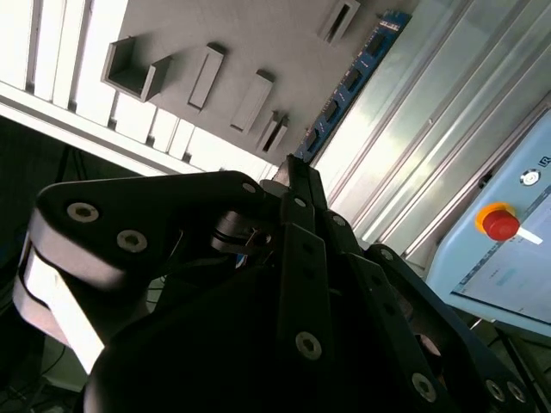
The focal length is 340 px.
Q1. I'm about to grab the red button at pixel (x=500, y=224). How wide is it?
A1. 1.2 inches

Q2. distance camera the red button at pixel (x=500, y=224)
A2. 12.5 inches

